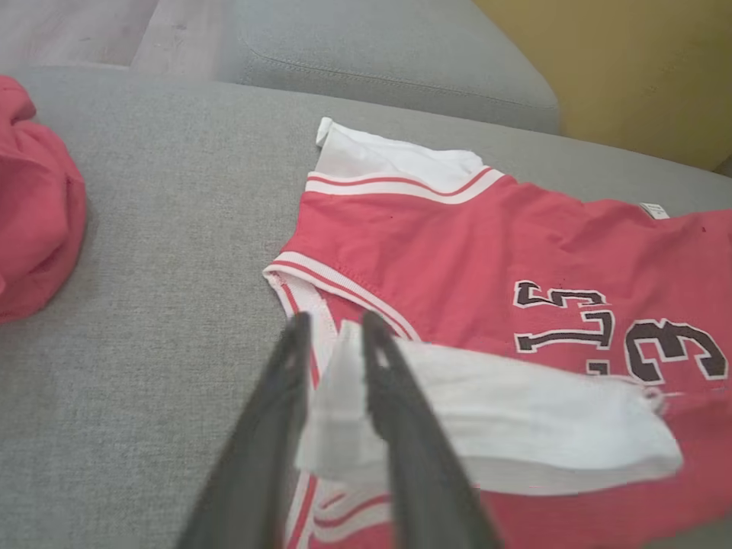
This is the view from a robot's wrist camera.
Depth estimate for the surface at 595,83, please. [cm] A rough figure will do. 66
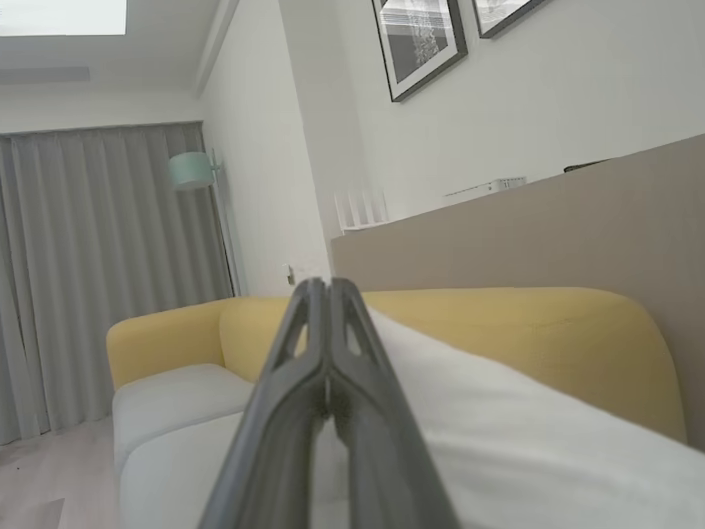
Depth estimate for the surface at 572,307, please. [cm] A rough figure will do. 79
